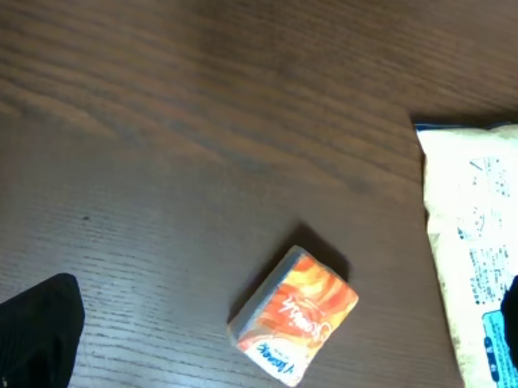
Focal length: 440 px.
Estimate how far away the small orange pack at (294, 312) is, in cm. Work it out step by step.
Actual size ≈ 7.4 cm
Endpoints: (255, 362), (329, 269)
Apparent size = sqrt((329 - 255)^2 + (362 - 269)^2) = 119 px
Distance = focal length * actual size / apparent size = 440 * 7.4 / 119 = 27.4 cm
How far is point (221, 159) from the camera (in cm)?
29.7
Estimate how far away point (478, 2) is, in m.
0.335
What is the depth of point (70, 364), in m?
0.093
